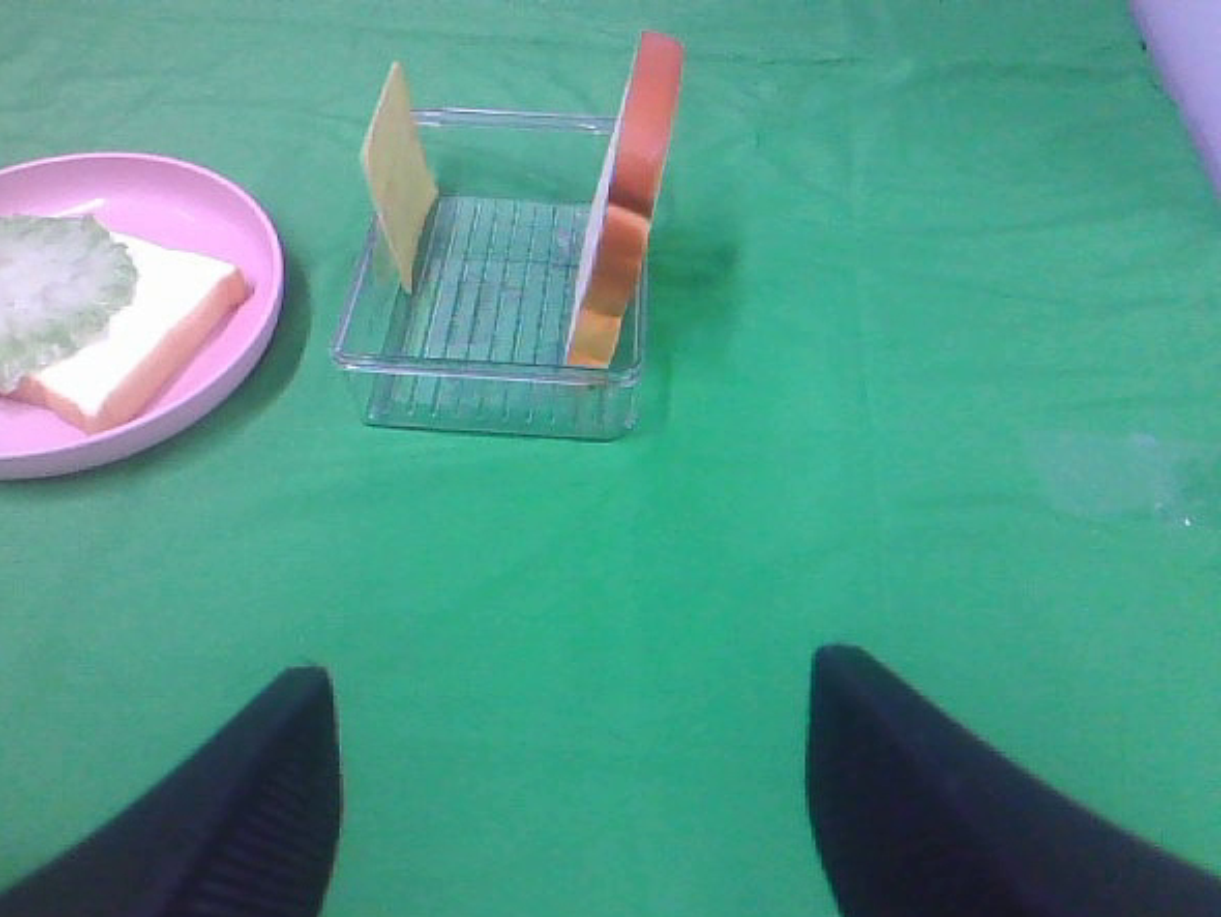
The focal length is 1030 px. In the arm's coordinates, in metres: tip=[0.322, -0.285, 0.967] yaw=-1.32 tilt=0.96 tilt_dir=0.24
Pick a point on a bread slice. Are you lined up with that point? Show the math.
Bread slice: pixel (189, 290)
Spot straight below the gripper: below the picture
Gap right in the picture: about -0.164 m
Gap up in the picture: about 0.301 m
Picture right, in the arm's axes = (cos(yaw), sin(yaw)) = (cos(-1.32), sin(-1.32)) = (0.248, -0.969)
Picture up, in the arm's axes = (-sin(yaw), cos(yaw)) = (0.969, 0.248)
Move = gap right * picture right + gap up * picture up = -0.164 * (0.248, -0.969) + 0.301 * (0.969, 0.248) = (0.251, 0.234) m
Target = tip + move = (0.322, -0.285) + (0.251, 0.234) = (0.573, -0.051) m
Length of the move = sqrt(0.251^2 + 0.234^2) = 0.343 m
Lined up (within 0.02 m)? 0.343 >= 0.02, so no
